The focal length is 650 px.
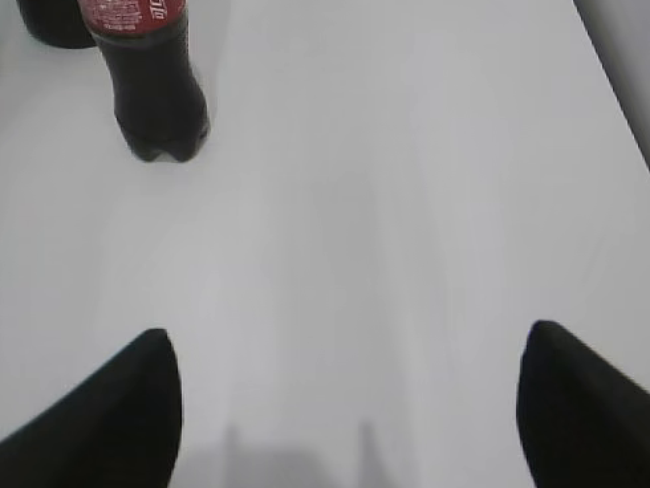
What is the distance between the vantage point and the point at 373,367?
0.379m

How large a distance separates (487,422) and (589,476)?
0.282 metres

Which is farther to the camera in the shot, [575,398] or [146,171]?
[146,171]

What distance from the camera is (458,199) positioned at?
460 millimetres

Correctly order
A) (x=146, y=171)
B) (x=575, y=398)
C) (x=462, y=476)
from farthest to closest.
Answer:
1. (x=146, y=171)
2. (x=462, y=476)
3. (x=575, y=398)

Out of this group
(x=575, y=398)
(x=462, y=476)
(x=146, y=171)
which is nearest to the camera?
(x=575, y=398)

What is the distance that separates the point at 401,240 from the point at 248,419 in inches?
6.13

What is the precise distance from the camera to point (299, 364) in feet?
1.249

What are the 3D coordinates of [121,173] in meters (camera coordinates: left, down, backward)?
(0.144, -0.050, -0.473)

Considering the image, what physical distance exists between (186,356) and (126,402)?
297 millimetres

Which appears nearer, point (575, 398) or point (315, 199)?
point (575, 398)

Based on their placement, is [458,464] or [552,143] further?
[552,143]

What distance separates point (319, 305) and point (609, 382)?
1.035 feet

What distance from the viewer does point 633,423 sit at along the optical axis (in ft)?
0.271

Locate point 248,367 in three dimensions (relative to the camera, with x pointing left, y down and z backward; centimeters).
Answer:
(4.4, 7.2, -37.9)

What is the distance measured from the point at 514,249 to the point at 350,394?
0.153 metres

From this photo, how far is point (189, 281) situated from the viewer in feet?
1.362

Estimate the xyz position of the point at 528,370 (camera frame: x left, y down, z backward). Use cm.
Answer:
(-3.6, 2.3, -11.4)

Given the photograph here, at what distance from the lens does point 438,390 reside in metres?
0.371

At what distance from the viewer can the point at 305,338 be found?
39.1 centimetres

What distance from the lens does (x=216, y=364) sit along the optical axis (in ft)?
1.250

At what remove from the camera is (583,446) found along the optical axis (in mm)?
93

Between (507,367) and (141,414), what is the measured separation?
0.314 m
